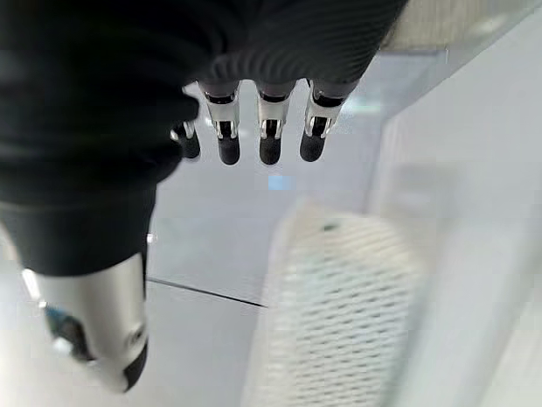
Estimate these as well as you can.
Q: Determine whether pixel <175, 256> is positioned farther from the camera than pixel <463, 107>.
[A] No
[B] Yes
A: [B] Yes
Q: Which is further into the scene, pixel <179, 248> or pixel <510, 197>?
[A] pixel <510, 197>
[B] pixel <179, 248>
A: [B] pixel <179, 248>
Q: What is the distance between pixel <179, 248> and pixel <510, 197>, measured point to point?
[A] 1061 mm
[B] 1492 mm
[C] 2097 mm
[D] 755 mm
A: [D] 755 mm
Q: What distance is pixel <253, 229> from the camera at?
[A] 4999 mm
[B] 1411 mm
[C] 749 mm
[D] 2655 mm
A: [C] 749 mm
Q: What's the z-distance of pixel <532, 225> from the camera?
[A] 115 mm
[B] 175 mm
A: [B] 175 mm
